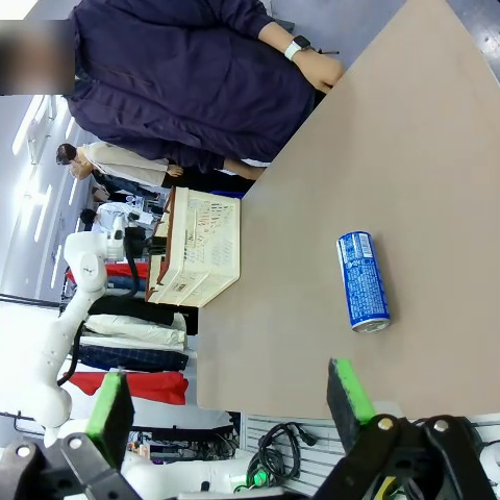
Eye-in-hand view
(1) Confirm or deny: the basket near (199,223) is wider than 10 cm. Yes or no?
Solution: yes
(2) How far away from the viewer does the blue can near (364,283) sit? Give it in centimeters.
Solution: 46.9 cm
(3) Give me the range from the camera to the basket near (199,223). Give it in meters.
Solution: 1.026 m
